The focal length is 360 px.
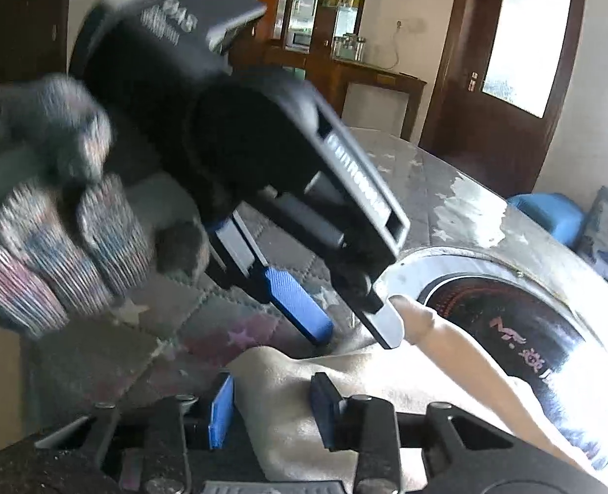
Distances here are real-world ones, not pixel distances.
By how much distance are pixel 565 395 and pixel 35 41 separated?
493.7cm

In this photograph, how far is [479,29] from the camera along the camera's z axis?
1.953 meters

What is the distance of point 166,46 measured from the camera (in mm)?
101

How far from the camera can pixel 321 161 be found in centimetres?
11.3

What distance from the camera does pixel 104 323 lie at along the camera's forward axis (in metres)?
0.208

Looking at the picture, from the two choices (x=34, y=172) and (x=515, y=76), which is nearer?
(x=34, y=172)

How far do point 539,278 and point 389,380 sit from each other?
12.62 inches

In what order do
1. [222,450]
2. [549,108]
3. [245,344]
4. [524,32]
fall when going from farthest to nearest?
[524,32], [549,108], [245,344], [222,450]

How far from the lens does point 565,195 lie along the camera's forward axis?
1.555 meters

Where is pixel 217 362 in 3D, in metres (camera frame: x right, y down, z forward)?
(-0.051, 0.068, 0.202)

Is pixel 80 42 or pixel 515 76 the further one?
pixel 515 76

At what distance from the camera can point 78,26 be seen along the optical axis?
9.781 feet

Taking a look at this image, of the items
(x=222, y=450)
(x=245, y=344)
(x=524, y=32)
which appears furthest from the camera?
(x=524, y=32)

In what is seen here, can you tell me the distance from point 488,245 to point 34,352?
1.569 ft

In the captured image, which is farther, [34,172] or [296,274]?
[296,274]

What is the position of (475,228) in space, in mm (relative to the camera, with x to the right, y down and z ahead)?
(233, -31, 453)

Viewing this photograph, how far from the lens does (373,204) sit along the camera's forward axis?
0.416 ft

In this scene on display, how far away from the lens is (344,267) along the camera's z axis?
0.149 meters

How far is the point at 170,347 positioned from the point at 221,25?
0.178 meters

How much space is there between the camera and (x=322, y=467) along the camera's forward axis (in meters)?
0.123

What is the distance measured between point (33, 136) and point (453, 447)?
5.49 inches

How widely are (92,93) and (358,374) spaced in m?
0.180

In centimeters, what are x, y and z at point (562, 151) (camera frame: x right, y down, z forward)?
(138.7, -56.1, 153.5)
